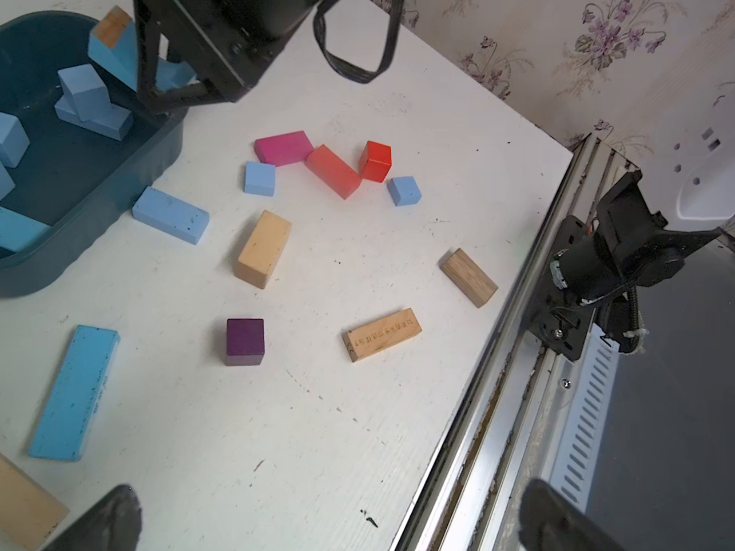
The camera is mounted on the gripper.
Prompt: Jaw opening for the blue block at 82,377 (centimeters)? Round it. Reply in plain English.
Response: To grasp the blue block at 82,377, the gripper must open about 3 cm.

Prompt: What is the depth value of the blue block at 82,377 (centimeters)? Round it. Reply in plain English.
Response: The camera is separated from the blue block at 82,377 by 28 cm.

